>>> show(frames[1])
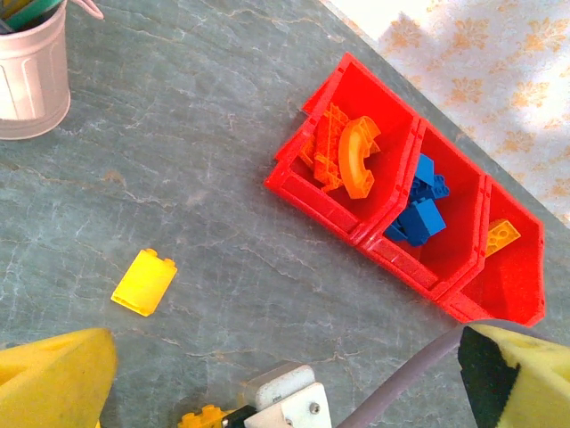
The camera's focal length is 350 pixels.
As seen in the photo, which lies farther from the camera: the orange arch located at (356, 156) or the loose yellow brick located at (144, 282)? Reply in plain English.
Measured from the camera, the farther of the orange arch located at (356, 156) and the loose yellow brick located at (144, 282) is the orange arch.
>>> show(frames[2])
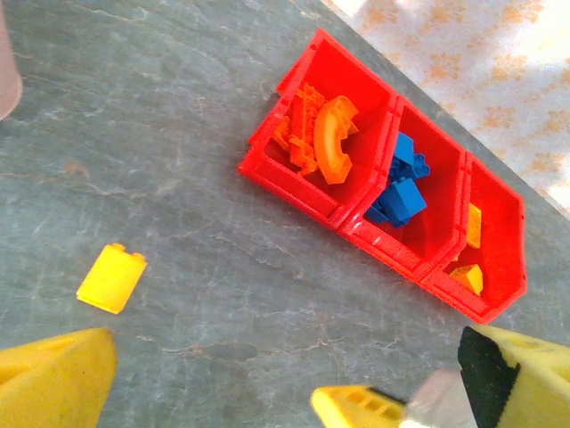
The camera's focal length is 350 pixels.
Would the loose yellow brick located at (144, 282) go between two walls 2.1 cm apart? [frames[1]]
no
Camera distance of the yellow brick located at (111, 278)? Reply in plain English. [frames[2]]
The yellow brick located at (111, 278) has a depth from the camera of 24.8 cm.
